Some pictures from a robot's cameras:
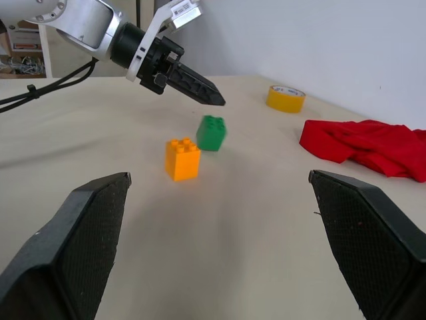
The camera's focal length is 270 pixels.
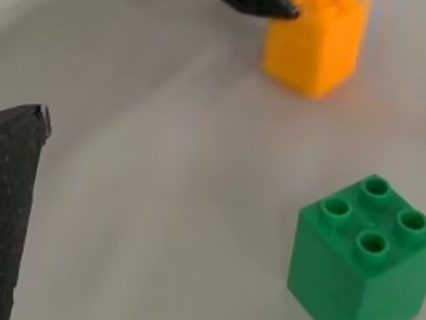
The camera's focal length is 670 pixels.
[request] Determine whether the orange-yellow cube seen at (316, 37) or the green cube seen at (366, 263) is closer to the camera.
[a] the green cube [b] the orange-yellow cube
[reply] [a] the green cube
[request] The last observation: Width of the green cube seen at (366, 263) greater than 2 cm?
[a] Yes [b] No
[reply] [a] Yes
